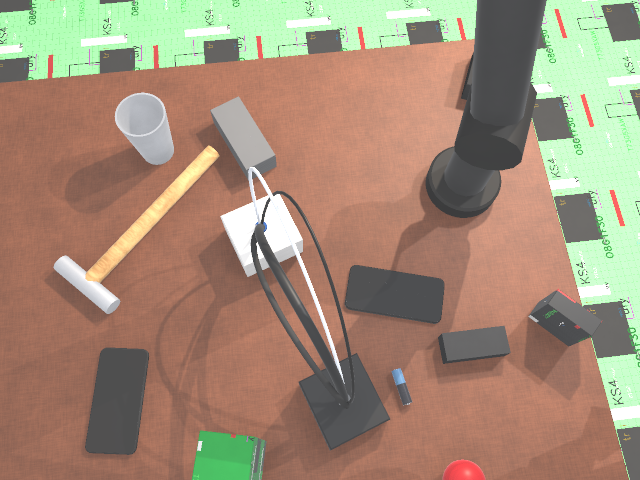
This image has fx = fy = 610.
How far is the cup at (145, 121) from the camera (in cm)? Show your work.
Actual span ≈ 11.1 cm
Opposite edges: (126, 98), (172, 153)
Span in the image = √((172 − 126)² + (153 − 98)²) = 72 px
Distance from the camera = focal length × actual span / span in the image = 610 × 11.1 / 72 = 94.0 cm
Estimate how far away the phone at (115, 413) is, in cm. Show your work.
Actual span ≈ 14.4 cm
Opposite edges: (110, 453), (124, 348)
Span in the image = √((124 − 110)² + (453 − 348)²) = 106 px
Distance from the camera = focal length × actual span / span in the image = 610 × 14.4 / 106 = 82.9 cm
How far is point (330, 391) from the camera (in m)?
0.767
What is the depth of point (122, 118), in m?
0.916
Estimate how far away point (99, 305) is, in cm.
89.4
